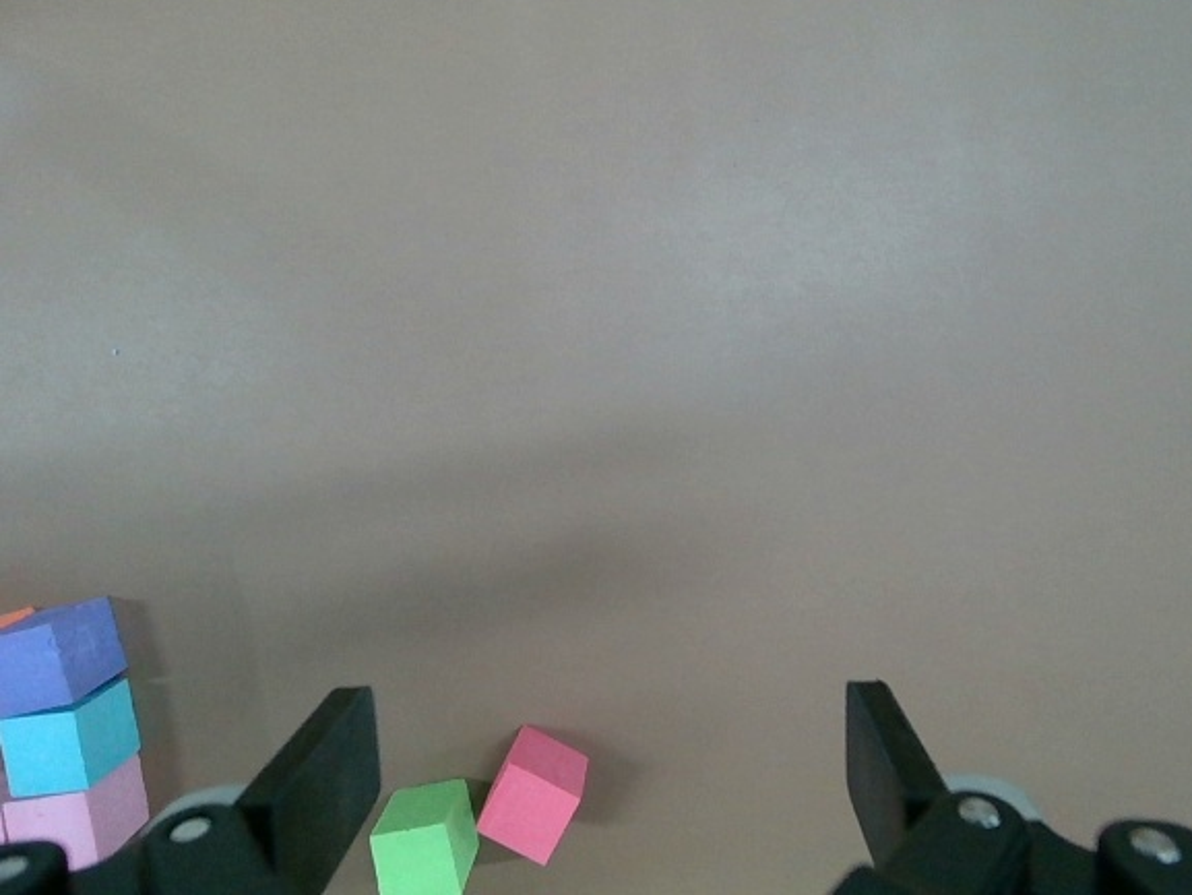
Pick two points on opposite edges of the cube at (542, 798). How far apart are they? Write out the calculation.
Actual size ≈ 6.2 cm
Edges: (497, 776), (573, 814)
Size in the image = √((573 − 497)² + (814 − 776)²) = 85 px
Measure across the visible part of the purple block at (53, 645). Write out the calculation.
Actual size ≈ 7.0 cm
Edges: (46, 611), (66, 704)
Size in the image = √((66 − 46)² + (704 − 611)²) = 95 px
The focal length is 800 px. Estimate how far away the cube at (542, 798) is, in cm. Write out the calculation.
Distance = focal length × actual size / size in the image = 800 × 6.2 / 85 = 58.4 cm
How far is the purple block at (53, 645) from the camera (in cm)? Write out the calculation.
Distance = focal length × actual size / size in the image = 800 × 7.0 / 95 = 58.9 cm
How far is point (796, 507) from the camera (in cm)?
61.8
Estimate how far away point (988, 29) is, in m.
0.583
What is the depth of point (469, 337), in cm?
61.1
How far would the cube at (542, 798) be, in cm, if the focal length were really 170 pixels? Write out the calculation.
Distance = focal length × actual size / size in the image = 170 × 6.2 / 85 = 12.4 cm
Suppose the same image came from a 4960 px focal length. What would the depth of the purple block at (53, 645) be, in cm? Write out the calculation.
Distance = focal length × actual size / size in the image = 4960 × 7.0 / 95 = 365.5 cm
